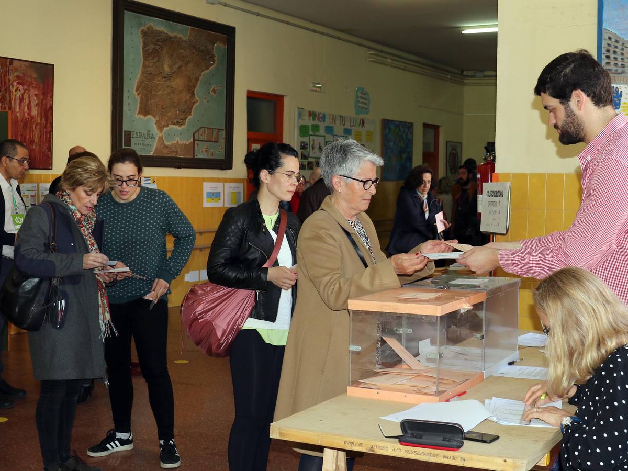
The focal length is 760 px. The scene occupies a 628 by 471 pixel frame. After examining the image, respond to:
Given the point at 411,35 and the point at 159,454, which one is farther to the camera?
the point at 411,35

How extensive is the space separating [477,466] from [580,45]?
356 centimetres

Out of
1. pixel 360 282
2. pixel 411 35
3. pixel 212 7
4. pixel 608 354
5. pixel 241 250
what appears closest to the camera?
pixel 608 354

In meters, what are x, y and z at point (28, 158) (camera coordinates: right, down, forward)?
(-2.16, -0.58, 5.79)

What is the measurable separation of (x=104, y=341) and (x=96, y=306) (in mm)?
442

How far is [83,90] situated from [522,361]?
6241mm

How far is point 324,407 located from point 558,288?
2.65ft

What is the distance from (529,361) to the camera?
3.17 metres

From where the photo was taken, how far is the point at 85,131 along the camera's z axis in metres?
8.08

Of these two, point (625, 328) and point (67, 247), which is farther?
point (67, 247)

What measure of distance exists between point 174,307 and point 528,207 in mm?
5387

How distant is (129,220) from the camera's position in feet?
13.6

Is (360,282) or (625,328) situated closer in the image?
(625,328)

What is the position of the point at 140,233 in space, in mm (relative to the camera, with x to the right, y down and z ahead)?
(-941, -13, 4145)

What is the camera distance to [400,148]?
14.1 meters

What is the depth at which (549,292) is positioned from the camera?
219cm

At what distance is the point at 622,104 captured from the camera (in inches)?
184

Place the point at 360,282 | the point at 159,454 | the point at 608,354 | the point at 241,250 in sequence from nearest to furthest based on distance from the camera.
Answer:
the point at 608,354, the point at 360,282, the point at 241,250, the point at 159,454

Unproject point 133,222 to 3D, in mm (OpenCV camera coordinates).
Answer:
(-980, -72, 4141)

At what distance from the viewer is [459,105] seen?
54.4 ft

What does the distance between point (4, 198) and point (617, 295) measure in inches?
180

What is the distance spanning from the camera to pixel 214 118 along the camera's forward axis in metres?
9.70

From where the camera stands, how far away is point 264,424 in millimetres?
3242
